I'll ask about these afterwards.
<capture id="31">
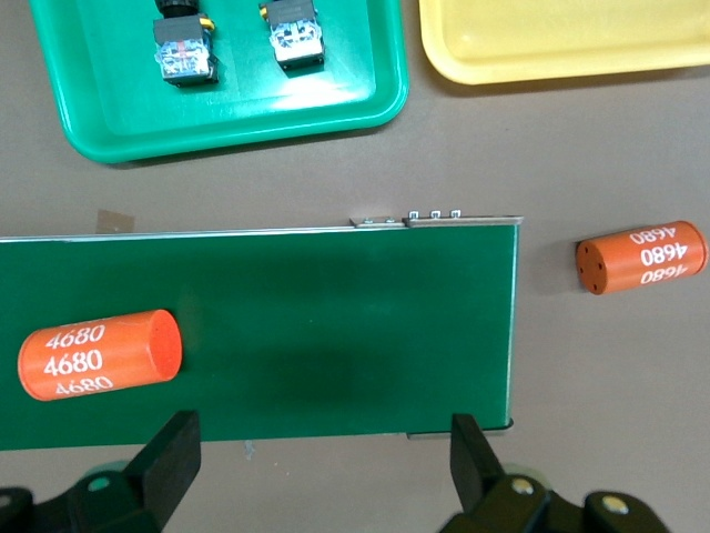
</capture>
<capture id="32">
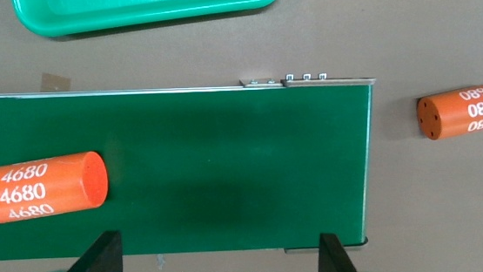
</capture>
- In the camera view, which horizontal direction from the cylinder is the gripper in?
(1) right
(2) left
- (1)
